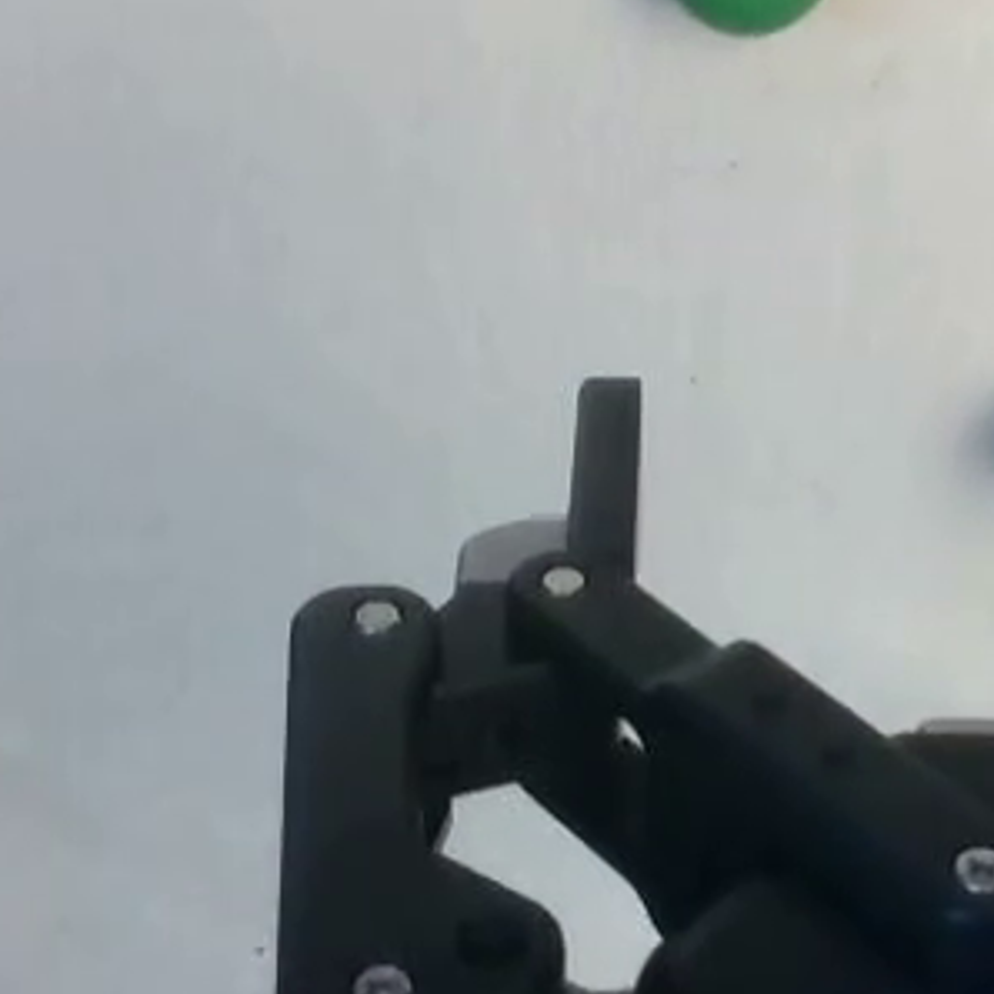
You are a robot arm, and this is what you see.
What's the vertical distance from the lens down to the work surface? 49.5 centimeters.
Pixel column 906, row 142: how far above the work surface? 0.0 centimeters.
